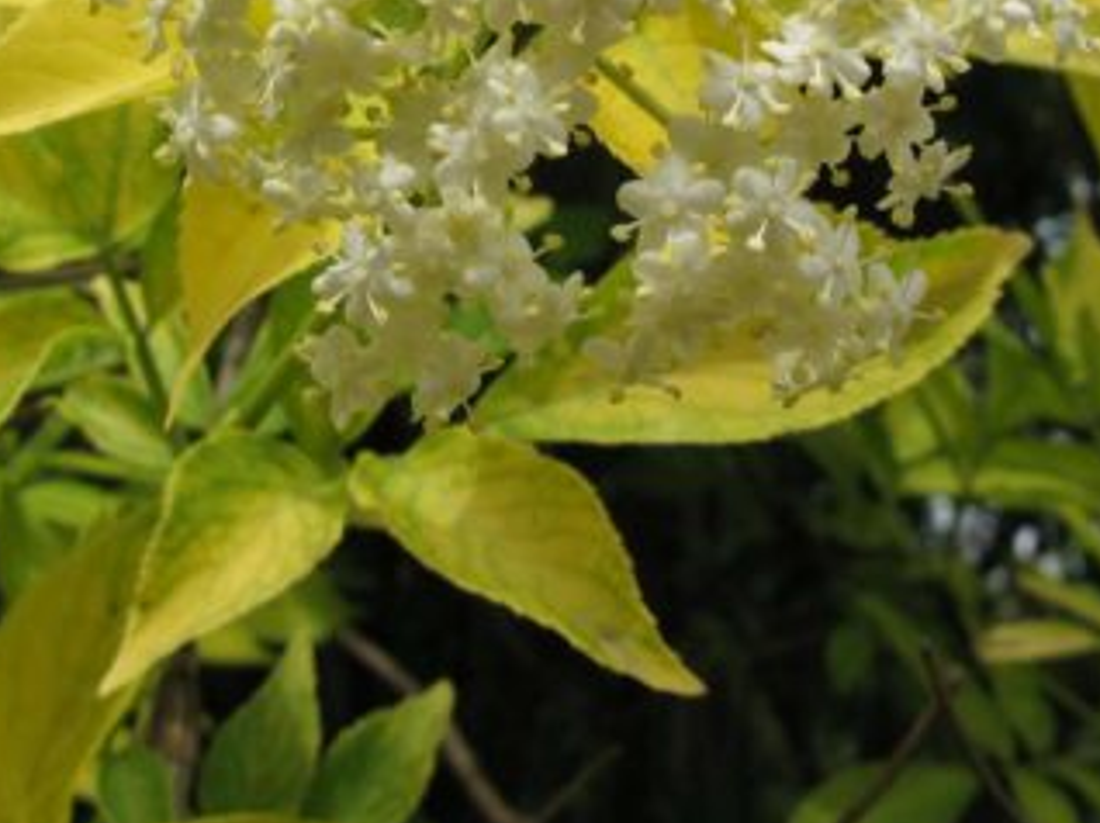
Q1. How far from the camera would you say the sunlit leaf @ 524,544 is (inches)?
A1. 14.2

